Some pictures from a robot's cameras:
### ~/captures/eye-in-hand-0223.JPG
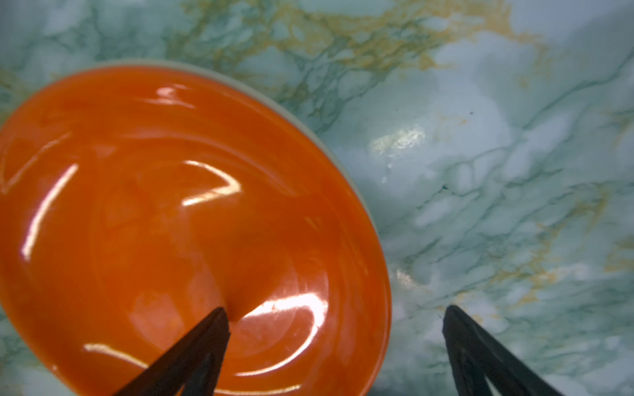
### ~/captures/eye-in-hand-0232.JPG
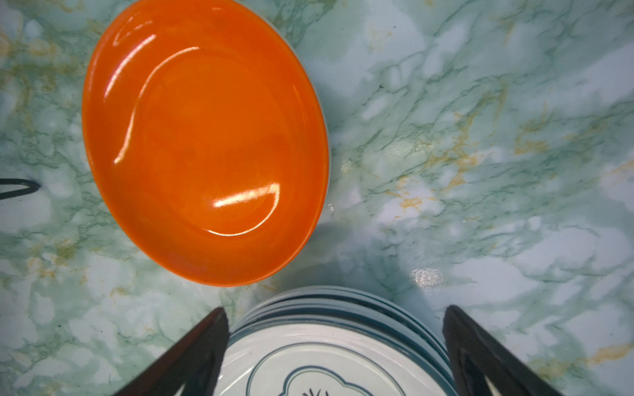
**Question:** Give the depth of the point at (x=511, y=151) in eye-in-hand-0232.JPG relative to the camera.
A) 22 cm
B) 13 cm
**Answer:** B) 13 cm

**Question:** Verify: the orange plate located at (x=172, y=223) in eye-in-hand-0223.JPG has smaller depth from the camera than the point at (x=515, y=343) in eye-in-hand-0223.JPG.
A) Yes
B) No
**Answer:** A) Yes

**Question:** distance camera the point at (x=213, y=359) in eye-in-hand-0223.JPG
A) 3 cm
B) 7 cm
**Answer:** B) 7 cm

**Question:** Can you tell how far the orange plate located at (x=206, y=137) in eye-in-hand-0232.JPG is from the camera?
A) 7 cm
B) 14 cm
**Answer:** B) 14 cm

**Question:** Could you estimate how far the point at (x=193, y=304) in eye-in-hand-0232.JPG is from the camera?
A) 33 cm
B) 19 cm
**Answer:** B) 19 cm

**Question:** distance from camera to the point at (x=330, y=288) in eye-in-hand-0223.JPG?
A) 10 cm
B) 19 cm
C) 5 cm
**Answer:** A) 10 cm

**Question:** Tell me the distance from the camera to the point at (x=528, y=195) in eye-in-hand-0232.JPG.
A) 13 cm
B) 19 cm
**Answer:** A) 13 cm

